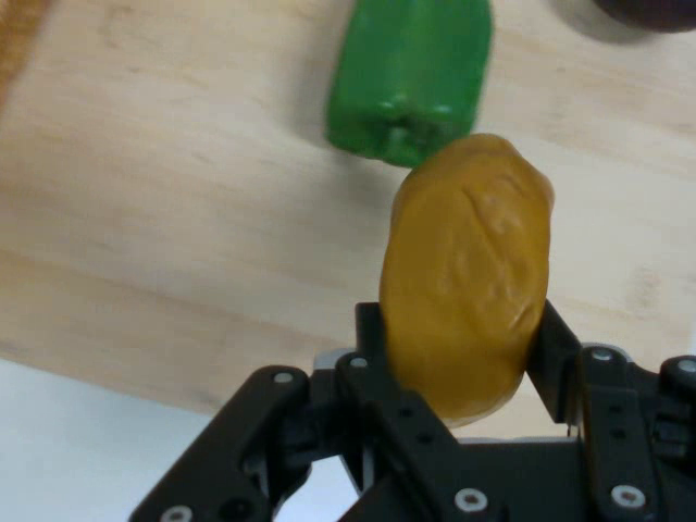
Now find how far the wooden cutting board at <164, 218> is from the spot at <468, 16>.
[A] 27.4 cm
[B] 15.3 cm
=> B
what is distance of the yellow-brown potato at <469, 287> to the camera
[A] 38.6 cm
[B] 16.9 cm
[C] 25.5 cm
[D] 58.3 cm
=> B
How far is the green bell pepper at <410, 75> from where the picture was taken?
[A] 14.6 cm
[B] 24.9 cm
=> B
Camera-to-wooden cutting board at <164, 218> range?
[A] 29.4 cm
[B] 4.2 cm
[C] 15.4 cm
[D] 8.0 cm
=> A
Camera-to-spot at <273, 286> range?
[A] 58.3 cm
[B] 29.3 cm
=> B
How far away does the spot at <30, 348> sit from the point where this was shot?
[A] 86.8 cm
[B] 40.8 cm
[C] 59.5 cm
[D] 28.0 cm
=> D
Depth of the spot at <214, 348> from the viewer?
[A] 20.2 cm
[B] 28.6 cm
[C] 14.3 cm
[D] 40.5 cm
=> B
